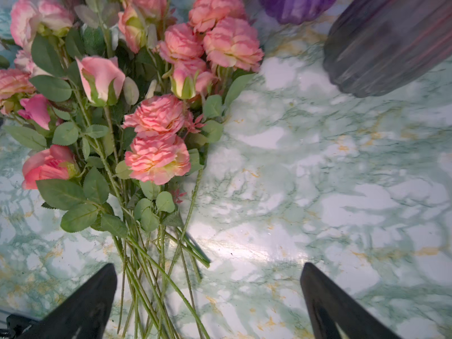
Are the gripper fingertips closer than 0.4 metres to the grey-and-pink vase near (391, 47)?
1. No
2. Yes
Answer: 2.
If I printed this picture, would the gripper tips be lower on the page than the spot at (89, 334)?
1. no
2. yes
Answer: 1.
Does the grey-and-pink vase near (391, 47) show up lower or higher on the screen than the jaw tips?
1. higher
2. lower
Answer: 1.
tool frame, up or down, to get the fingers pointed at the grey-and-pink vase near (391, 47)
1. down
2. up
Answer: 2.
